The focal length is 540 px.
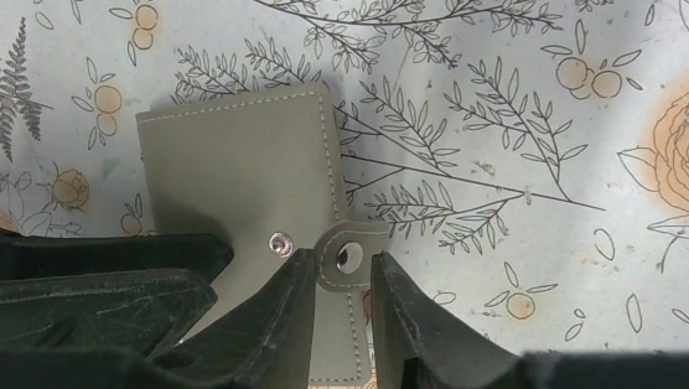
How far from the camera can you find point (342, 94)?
18.3 centimetres

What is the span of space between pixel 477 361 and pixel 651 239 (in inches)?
4.67

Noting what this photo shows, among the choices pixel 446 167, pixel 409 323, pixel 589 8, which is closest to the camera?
pixel 409 323

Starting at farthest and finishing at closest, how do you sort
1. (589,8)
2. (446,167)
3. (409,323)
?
(446,167) → (589,8) → (409,323)

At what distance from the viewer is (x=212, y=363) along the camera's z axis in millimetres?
72

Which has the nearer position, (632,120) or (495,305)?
(632,120)

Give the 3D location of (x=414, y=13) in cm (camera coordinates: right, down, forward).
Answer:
(2.2, -5.8, 17.1)

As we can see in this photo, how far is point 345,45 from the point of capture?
0.18m

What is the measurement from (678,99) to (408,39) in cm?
8.2

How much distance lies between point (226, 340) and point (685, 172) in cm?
14.4

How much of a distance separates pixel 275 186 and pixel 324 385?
7.4 centimetres

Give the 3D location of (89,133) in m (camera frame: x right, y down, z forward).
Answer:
(-0.103, -0.025, 0.216)

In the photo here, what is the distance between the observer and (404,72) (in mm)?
176

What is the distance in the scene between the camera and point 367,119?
0.18m

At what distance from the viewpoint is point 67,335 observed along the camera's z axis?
13.8cm

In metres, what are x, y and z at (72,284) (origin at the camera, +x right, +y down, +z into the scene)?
(-0.070, 0.023, 0.138)

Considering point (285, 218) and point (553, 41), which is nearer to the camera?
point (553, 41)

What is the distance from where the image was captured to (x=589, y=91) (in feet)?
0.53

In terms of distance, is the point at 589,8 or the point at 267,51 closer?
the point at 589,8

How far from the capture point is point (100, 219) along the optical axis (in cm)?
22.3

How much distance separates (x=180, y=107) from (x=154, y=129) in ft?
0.05

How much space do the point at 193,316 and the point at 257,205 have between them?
0.05 m

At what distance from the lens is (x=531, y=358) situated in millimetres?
34
